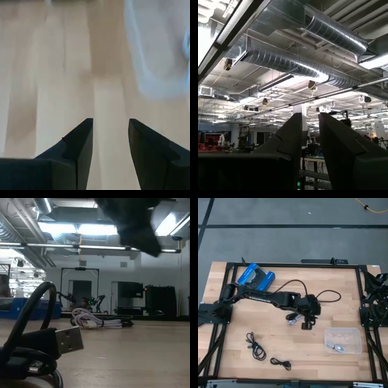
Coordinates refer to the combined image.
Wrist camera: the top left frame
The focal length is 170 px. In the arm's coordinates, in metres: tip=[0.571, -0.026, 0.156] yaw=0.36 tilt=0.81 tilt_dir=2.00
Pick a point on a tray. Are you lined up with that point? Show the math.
Tray: pixel (158, 87)
Going straight down, the gripper lands at: (111, 156)
Error right in the image ≈ 0.079 m
Error up in the image ≈ 0.103 m
Image right, in the arm's axes = (cos(yaw), sin(yaw)) = (cos(0.36), sin(0.36)) = (0.936, 0.352)
Image up, in the arm's axes = (-sin(yaw), cos(yaw)) = (-0.352, 0.936)
Move = error right × image right + error up × image up = 0.079 × (0.936, 0.352) + 0.103 × (-0.352, 0.936) = (0.038, 0.124) m
Target = tip + move = (0.571, -0.026) + (0.038, 0.124) = (0.609, 0.098) m
Distance to move = √(0.038² + 0.124²) = 0.130 m
Lined up (within 0.02 m)? 0.130 ≥ 0.02, so no
